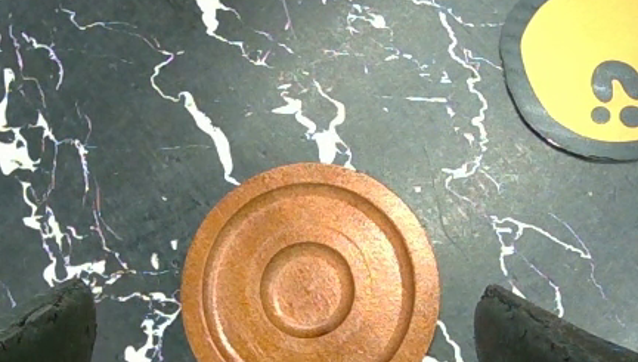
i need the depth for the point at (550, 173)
272 millimeters

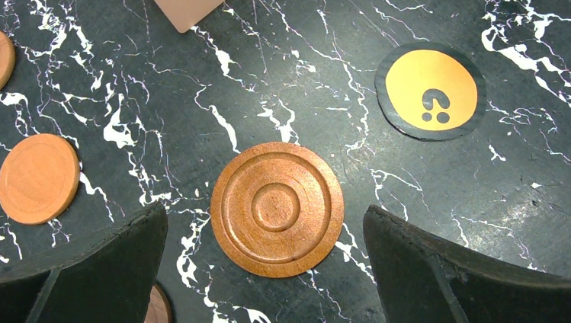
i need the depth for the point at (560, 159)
254 millimeters

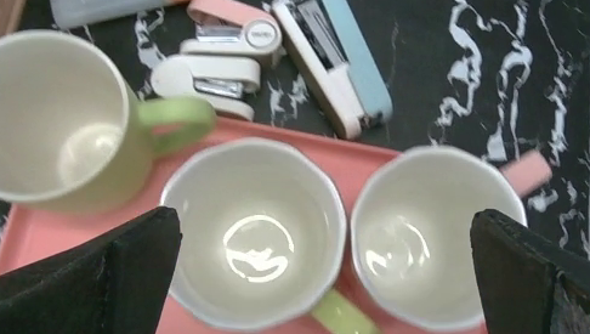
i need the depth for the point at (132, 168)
281 millimeters

